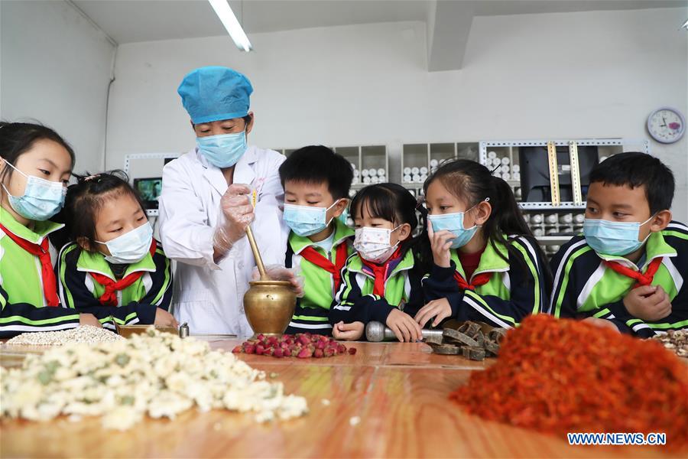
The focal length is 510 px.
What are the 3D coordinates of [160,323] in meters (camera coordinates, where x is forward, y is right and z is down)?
(1.69, -0.61, 0.31)

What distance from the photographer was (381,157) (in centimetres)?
473

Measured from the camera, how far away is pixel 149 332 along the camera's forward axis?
805 millimetres

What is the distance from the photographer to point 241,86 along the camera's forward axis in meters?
1.94

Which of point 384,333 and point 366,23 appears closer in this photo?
point 384,333

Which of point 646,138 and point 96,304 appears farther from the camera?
point 646,138

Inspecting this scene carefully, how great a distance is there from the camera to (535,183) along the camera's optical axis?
4105mm

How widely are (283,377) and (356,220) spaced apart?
1.18 metres

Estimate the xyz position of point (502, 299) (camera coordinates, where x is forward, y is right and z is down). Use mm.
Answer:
(1737, 543, 240)

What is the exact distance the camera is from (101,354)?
0.65 metres

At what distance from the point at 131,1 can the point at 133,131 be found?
1.25 meters

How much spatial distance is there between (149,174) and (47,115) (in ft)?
3.45

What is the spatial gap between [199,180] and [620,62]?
14.1 ft

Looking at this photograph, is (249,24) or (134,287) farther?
(249,24)

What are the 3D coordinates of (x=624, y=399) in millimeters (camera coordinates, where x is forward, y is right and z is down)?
(485, 269, 163)

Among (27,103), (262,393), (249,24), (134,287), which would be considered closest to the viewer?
(262,393)

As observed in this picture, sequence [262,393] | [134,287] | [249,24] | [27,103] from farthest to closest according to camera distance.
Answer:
[249,24] > [27,103] > [134,287] > [262,393]

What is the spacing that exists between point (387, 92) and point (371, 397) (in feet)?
14.8

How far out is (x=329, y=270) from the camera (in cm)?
193

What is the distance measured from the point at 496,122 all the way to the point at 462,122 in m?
0.31

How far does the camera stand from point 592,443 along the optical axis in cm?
48

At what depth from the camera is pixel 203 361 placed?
2.23ft

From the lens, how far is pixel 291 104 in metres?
5.02
